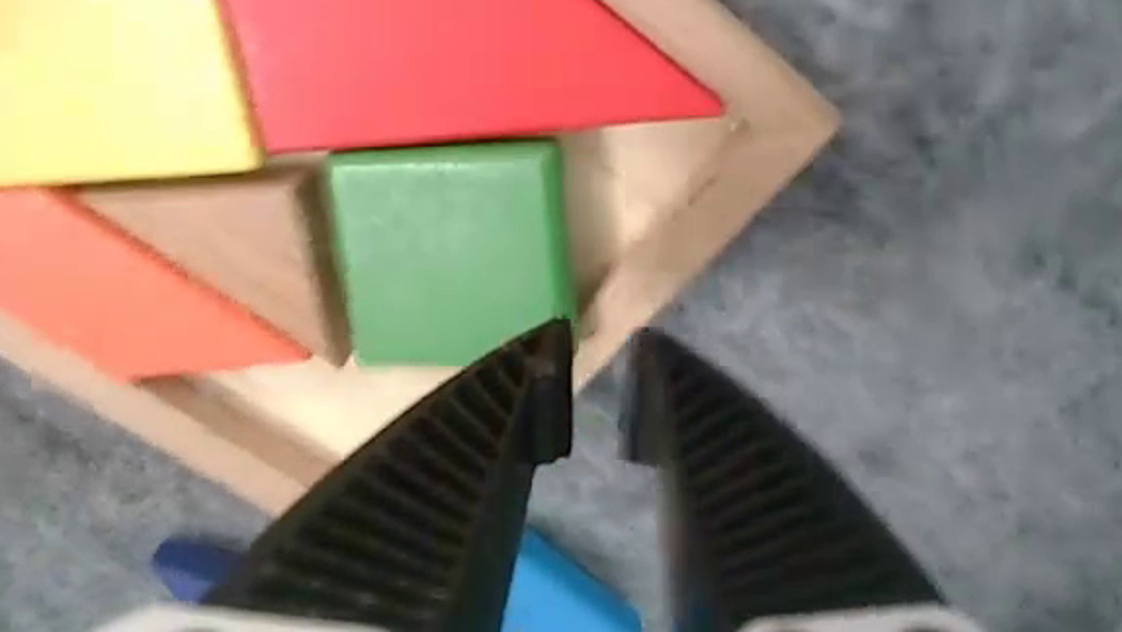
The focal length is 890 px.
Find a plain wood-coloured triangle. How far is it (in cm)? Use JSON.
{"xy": [225, 239], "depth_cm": 14.4}
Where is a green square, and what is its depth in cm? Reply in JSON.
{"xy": [452, 253], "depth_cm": 14.1}
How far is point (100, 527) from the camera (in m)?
0.182
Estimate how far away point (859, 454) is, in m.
0.171
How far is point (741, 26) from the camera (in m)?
0.131
